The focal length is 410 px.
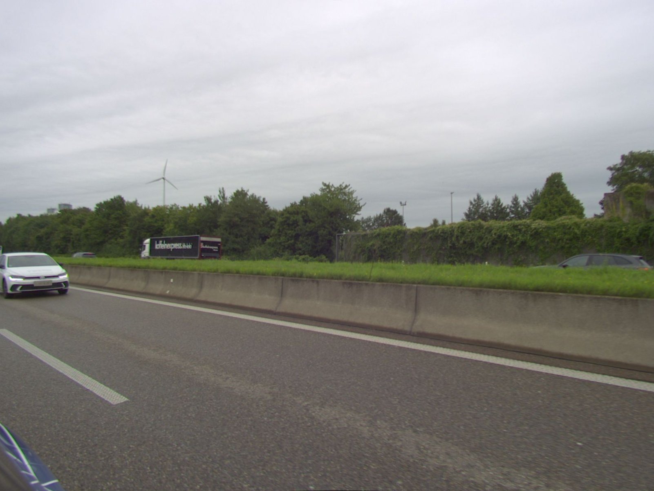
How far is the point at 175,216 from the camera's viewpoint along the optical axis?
72.9 m

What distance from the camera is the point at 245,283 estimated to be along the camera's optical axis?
10.2m

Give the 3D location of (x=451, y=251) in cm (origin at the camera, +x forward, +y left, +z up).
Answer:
(3701, -1139, -49)

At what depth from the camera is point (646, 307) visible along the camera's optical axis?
4.74 meters

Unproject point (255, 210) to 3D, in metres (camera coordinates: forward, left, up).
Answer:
(65.63, 11.36, 5.53)

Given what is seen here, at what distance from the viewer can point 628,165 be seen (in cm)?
4124

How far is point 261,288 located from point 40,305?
6.83 meters

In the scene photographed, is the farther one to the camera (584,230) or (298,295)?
(584,230)

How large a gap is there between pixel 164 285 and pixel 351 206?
42956mm

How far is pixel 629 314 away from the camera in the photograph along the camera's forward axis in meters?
4.86

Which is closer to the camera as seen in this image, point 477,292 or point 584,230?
point 477,292

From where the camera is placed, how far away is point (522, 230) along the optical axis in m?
32.7

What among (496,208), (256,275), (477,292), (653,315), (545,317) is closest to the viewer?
(653,315)

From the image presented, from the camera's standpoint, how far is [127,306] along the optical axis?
11073 mm

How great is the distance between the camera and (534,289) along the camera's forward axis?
5779 mm

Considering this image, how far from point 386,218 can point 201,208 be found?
116 ft

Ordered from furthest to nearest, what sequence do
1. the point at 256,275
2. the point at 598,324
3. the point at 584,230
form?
the point at 584,230, the point at 256,275, the point at 598,324

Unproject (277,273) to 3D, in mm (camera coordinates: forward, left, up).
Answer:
(9763, 1180, -644)

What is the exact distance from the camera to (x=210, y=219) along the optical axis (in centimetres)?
7002

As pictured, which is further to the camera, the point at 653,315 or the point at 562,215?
the point at 562,215

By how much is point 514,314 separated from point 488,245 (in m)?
30.8

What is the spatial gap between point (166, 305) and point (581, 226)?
1174 inches

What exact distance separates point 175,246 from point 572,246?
38.7m
